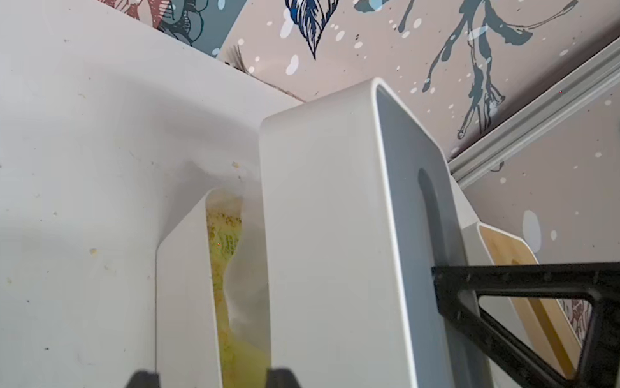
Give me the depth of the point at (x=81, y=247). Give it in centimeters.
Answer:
around 24.1 centimeters
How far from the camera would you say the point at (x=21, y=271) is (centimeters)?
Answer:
around 20.8 centimeters
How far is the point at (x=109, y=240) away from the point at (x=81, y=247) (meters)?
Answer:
around 0.020 meters
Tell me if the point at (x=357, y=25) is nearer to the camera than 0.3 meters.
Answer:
nope
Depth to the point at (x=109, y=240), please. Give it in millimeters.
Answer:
around 258 millimeters
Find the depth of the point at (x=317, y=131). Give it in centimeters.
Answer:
around 19.0 centimeters
